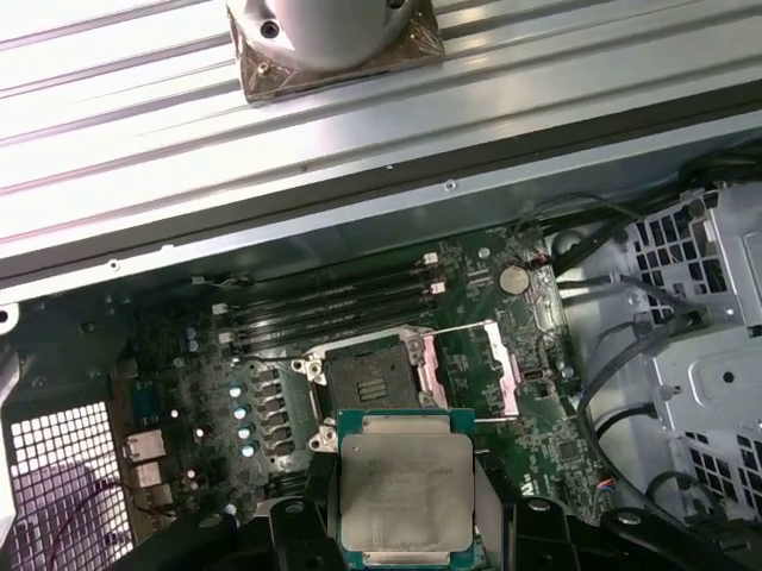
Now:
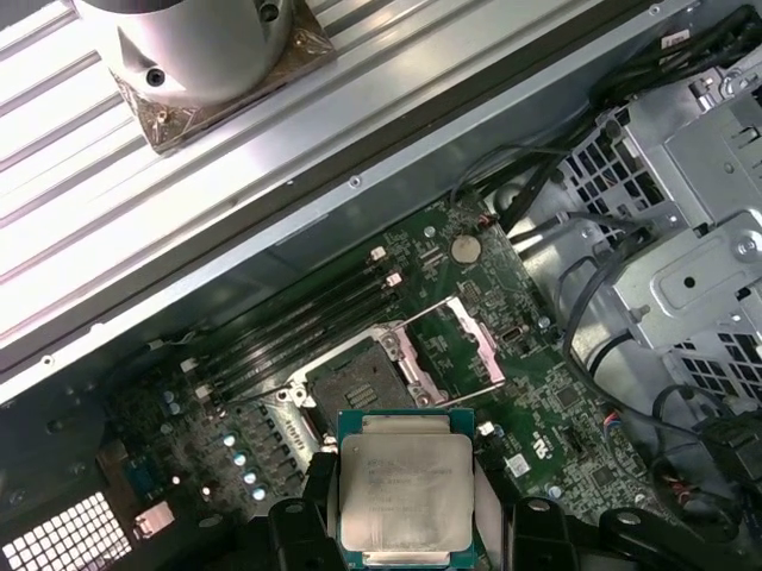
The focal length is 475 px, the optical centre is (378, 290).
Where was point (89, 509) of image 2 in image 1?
[91, 415]
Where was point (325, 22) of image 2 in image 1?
[443, 24]
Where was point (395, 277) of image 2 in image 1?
[440, 286]
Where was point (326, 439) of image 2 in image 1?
[327, 420]
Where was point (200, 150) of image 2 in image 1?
[286, 110]
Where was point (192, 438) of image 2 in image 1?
[200, 379]
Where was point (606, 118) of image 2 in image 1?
[692, 196]
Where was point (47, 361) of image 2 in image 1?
[113, 265]
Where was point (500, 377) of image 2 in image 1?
[514, 412]
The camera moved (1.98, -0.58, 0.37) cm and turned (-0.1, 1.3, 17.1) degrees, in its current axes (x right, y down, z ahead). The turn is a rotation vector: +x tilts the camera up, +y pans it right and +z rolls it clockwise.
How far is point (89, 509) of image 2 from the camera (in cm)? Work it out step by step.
Match in image 1: (91, 415)
Lens distortion: small
Without the rotation = (91, 415) rotated by (0.1, -1.3, -17.1) degrees = (127, 497)
Disparity in x = 127 - 89 = 38 px
Pixels from centre = 127 - 378 = -251 px
Depth = (focal length * move right - pixels from centre * move ahead) / disparity = (475 * 1.98 - (-251) * 0.37) / 38 = (940.5 - (-92.87)) / 38 = 1033.37 / 38 = 27.2 cm
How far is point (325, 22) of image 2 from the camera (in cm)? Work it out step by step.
Match in image 1: (443, 24)
Lens distortion: small
Without the rotation = (443, 24) rotated by (0.1, -1.3, -17.1) degrees = (351, 17)
Disparity in x = 351 - 325 = 26 px
Pixels from centre = 351 - 378 = -27 px
Depth = (focal length * move right - pixels from centre * move ahead) / disparity = (475 * 1.98 - (-27) * 0.37) / 26 = (940.5 - (-9.99)) / 26 = 950.49 / 26 = 36.6 cm
